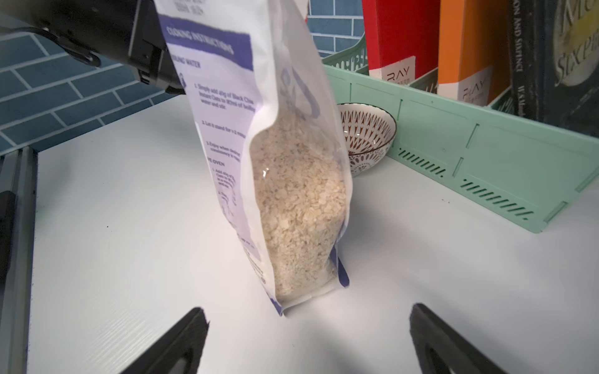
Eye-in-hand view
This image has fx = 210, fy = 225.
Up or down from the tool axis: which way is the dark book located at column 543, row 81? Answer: Up.
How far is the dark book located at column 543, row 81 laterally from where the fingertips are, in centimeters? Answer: 18.9 centimeters right.
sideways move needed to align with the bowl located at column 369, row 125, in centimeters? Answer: 9.2 centimeters right.
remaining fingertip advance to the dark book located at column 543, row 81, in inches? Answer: 4.9 inches.
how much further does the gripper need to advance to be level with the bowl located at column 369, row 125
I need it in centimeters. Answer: 24.4 centimeters.
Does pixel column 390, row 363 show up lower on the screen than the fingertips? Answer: Yes.
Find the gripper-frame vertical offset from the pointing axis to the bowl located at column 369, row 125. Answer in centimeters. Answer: 3.5 centimeters up.
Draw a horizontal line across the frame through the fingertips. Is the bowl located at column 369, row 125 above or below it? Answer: Above.
